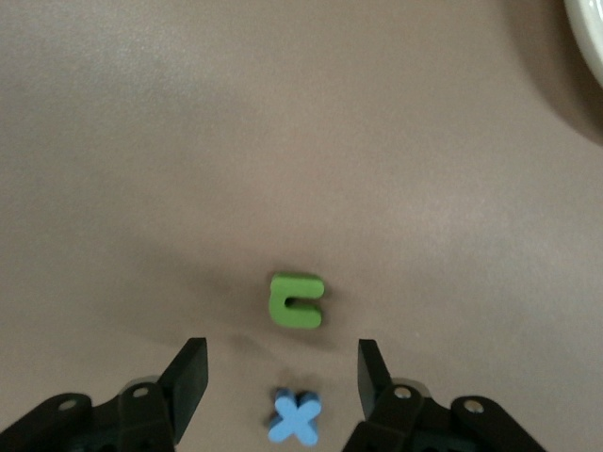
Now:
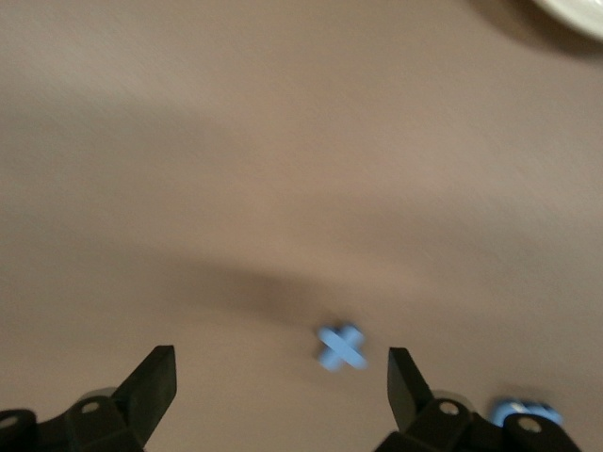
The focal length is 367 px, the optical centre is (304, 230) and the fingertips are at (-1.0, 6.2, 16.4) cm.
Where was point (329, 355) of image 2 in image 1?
[278, 425]
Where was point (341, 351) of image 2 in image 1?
[293, 423]
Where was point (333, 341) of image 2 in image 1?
[287, 411]
